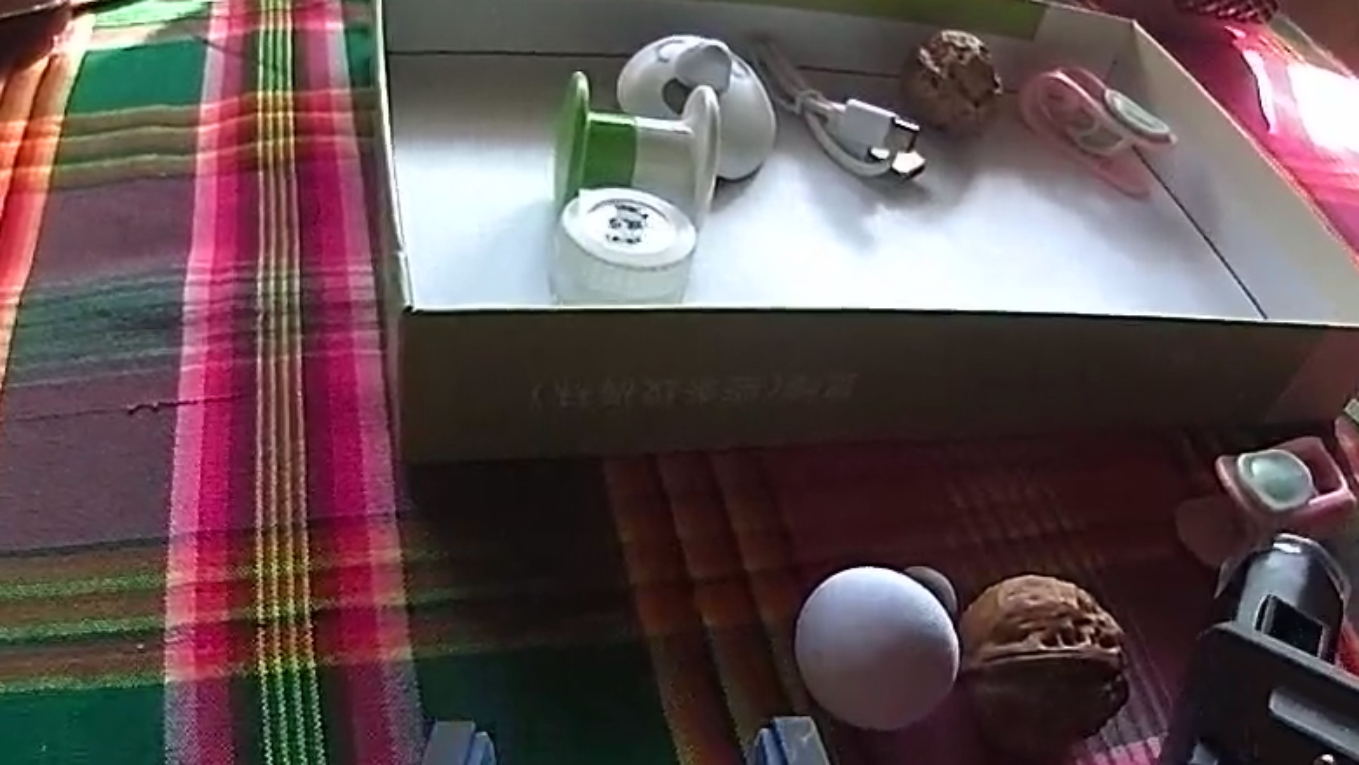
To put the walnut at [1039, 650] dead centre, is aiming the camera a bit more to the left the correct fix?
No

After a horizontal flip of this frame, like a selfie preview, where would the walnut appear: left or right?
Left

